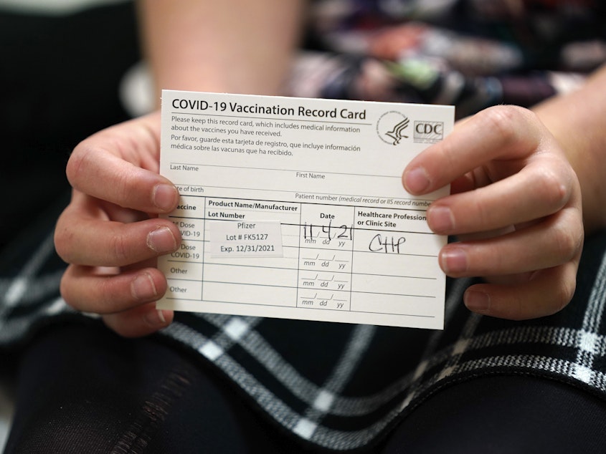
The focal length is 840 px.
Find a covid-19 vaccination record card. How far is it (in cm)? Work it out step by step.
Location: (302, 208)
Opposite edges: (160, 167), (439, 247)
Span in the image = √((439 − 160)² + (247 − 167)²) = 290 px
Real span ≈ 10.3 cm
Distance = focal length × real span / span in the image = 840 × 10.3 / 290 = 29.8 cm
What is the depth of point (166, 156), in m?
0.298
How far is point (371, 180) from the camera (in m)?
0.294
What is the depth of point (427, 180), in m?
0.285
